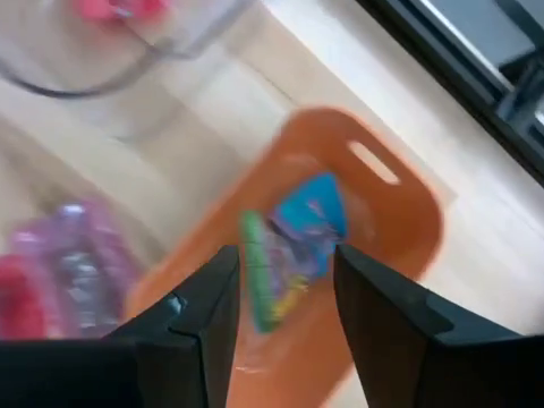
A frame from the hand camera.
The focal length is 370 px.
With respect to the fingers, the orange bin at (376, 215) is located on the right.
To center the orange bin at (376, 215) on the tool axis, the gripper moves 6.1 cm right and 3.4 cm down.
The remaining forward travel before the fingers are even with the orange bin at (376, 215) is 11.9 cm.
